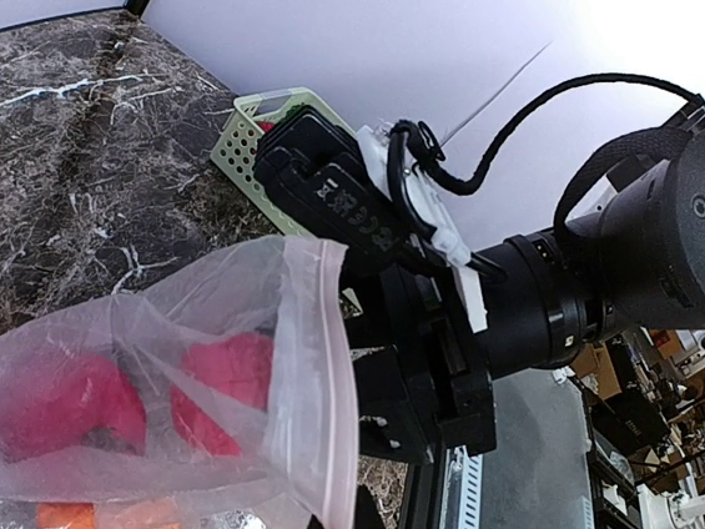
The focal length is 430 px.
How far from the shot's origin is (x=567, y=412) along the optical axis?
0.78 metres

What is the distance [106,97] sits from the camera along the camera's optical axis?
0.43 metres

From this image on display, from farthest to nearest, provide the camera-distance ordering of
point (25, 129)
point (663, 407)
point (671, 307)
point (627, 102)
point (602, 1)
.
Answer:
point (663, 407) → point (627, 102) → point (602, 1) → point (25, 129) → point (671, 307)

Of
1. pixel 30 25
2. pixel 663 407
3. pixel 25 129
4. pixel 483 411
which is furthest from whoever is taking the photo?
pixel 663 407

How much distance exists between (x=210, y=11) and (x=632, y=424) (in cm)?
403.2

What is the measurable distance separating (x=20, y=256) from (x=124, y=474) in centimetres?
21.0

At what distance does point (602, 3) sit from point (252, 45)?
0.58 meters

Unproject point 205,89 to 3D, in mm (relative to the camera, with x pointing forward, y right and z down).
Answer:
(583, -219, -266)

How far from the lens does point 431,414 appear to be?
0.483ft

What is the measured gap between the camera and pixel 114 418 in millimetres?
167

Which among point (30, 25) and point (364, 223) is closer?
point (364, 223)

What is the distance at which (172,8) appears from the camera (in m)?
0.64

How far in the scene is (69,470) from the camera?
0.16 m

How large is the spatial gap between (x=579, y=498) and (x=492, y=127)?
26.53 inches

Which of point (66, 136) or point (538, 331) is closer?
point (538, 331)

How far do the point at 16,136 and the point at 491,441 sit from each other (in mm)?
453

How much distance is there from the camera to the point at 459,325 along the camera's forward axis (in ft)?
0.49

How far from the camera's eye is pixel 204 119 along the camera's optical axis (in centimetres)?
53.6

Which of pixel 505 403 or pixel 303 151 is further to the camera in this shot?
pixel 505 403

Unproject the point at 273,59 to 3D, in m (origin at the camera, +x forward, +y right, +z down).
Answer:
(0.664, -0.131, -0.350)

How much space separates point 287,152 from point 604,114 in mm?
695

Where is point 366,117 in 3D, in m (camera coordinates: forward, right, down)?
(0.698, 0.024, -0.248)

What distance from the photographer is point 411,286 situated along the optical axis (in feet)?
0.54
